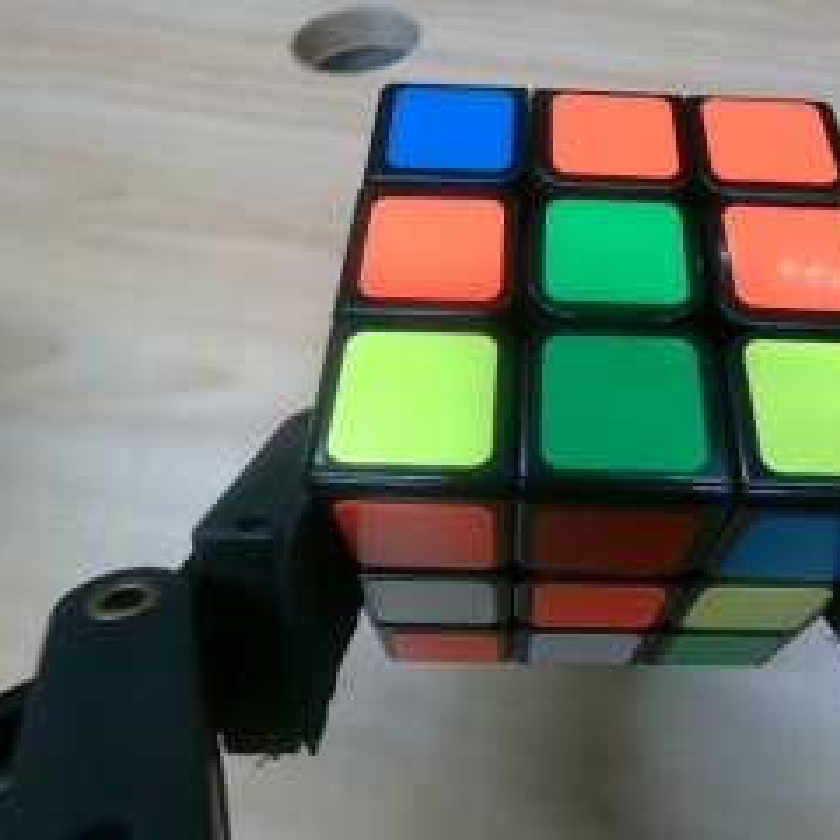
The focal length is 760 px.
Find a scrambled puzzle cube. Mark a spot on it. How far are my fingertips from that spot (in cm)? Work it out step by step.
Where the fingertips would meet: at (570, 463), depth ≈ 11.2 cm
Scrambled puzzle cube: at (621, 449), depth ≈ 6.5 cm
Forward = object depth − fingertip depth = 6.5 − 11.2 = -4.7 cm
Right of the fingertips ≈ 0.1 cm
Down from the fingertips ≈ -0.4 cm
Distance = √(forward² + right² + down²) = √((-4.7)² + 0.1² + (-0.4)²) = 4.7 cm
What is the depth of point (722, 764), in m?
0.141
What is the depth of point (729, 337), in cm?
7.3
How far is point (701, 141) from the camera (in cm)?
8.4
